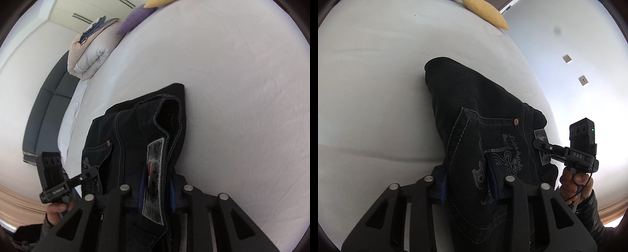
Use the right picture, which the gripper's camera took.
Quick check: how far is the surface at x=558, y=94 from the surface at x=558, y=60?
=> 46.5 centimeters.
How far do you reckon the surface at x=554, y=69 is from the surface at x=550, y=98?
=> 39.5 centimeters.
Is the surface at x=554, y=69 more distant from the camera than 200 centimeters? Reply YES or NO.
=> NO.
What is the depth value of the surface at x=550, y=98?
=> 129.7 centimeters.
Tell me which of the surface at x=505, y=193 and the surface at x=558, y=60 sits nearer to the lens.
=> The surface at x=505, y=193.
please estimate depth for the surface at x=569, y=101
=> 115.6 centimeters.
